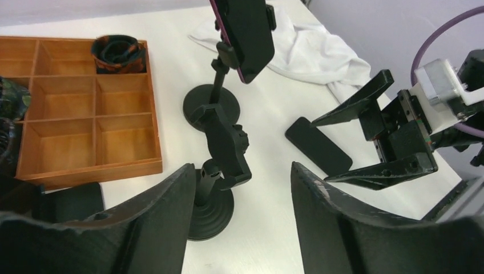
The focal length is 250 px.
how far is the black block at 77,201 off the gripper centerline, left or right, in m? Just about 0.236 metres left.
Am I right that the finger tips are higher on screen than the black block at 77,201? Yes.
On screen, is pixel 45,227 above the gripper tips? No.
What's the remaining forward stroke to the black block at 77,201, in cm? About 7.1 centimetres, forward only.
